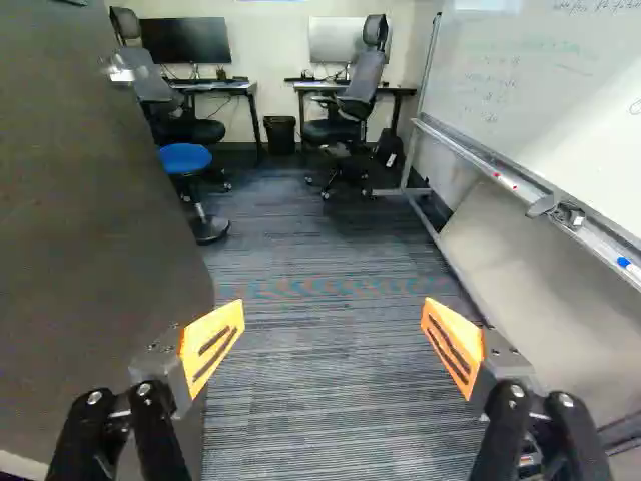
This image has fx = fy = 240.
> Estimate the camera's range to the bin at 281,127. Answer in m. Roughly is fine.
2.8 metres.
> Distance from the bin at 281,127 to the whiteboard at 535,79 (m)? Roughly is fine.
2.5 metres.
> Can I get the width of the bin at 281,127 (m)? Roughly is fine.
0.3 metres.
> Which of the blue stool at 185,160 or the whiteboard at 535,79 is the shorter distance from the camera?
The whiteboard.
